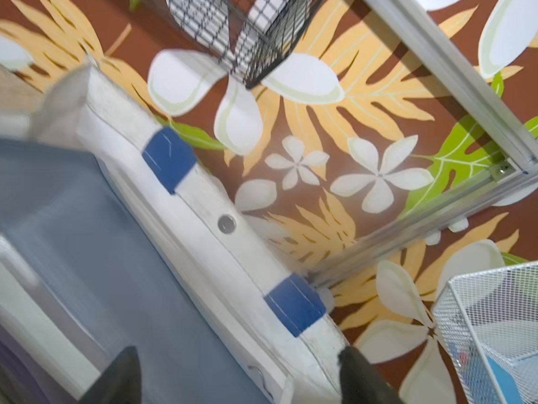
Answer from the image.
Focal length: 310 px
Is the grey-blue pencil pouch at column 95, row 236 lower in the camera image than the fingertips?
no
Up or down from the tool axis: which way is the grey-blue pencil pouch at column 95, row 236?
down
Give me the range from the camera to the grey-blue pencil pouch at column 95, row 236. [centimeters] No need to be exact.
20
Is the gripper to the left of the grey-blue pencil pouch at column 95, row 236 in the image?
no
